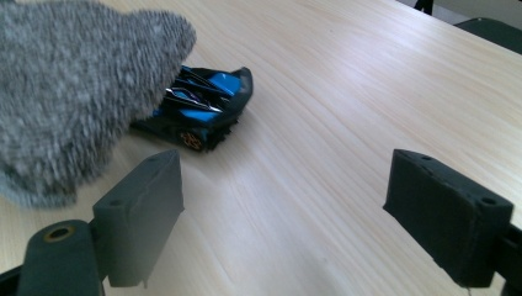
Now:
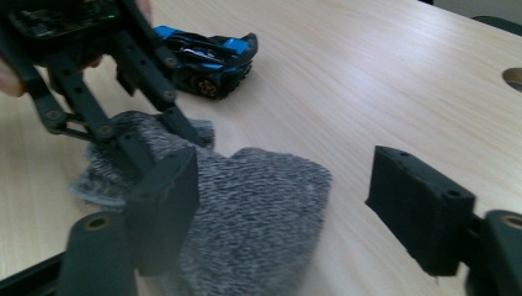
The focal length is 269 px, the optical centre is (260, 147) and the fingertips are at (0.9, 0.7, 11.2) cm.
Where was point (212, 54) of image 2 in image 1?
[196, 97]
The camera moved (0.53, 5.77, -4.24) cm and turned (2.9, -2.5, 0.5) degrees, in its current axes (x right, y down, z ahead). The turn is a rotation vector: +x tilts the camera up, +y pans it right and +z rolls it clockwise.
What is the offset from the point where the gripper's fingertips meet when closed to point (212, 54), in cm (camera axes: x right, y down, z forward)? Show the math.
Match in image 1: (196, 97)
Lens distortion: small
With the camera's turn undone = (196, 97) rotated by (-2.9, 2.5, -0.5) degrees = (208, 112)
Disparity in y = 112 − 54 = 58 px
Pixels from centre = 112 − 147 = -35 px
Depth = (focal length × move down − pixels from centre × move ahead) / disparity = (269 × 5.77 − (-35) × (-4.24)) / 58 = (1552.13 − 148.4) / 58 = 1403.73 / 58 = 24.2 cm
Right of the camera = (x − centre x) × depth / focal length = (212 − 260) × 24.2 / 269 = -4.3 cm
Down from the camera = (y − centre y) × depth / focal length = (54 − 147) × 24.2 / 269 = -8.4 cm
From the fingertips = (right, down, depth) − fingertips = (-4.3, -8.4, 24.2) − (0.9, 0.7, 11.2) = (-5.2, -9.1, 13.0) cm
Is that point where the fingertips would close? no
